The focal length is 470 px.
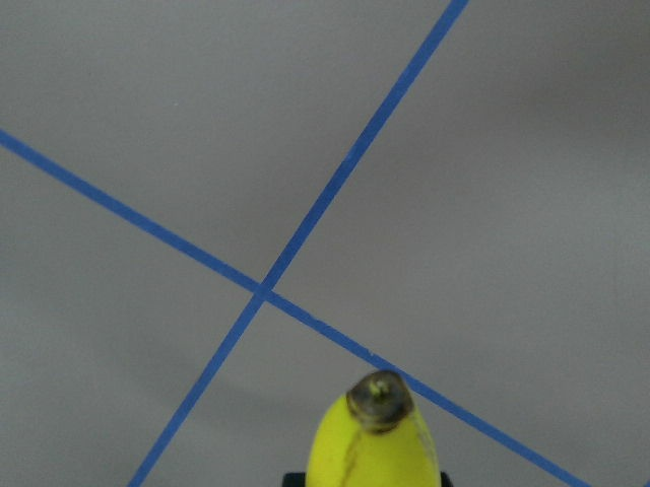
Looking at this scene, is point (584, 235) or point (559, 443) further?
point (559, 443)

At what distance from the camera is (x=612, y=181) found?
349mm

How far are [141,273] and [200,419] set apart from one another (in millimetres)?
140

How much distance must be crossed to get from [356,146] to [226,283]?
147 mm

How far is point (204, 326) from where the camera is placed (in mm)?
381

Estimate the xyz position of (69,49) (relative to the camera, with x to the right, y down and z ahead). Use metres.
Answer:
(-0.176, -0.133, 0.322)

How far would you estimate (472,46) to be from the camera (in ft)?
1.059

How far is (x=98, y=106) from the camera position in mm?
332

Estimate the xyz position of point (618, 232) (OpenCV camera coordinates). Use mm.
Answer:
(226, -7, 360)

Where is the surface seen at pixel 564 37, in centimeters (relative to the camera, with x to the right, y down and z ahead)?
(16.4, -14.1, 32.1)

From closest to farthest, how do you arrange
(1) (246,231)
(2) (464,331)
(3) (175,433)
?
(1) (246,231)
(2) (464,331)
(3) (175,433)

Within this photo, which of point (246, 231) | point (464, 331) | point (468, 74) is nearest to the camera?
point (468, 74)

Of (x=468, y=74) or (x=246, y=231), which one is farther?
(x=246, y=231)

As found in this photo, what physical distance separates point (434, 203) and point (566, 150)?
4.02 inches

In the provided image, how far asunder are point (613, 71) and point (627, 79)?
0.012 m

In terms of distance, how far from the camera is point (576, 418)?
16.01 inches

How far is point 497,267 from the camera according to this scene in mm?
368

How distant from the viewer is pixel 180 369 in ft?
1.286

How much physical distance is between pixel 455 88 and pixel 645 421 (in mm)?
335

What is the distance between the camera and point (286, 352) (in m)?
0.388

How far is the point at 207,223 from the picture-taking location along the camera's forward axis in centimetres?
35.7

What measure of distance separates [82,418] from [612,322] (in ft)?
1.489
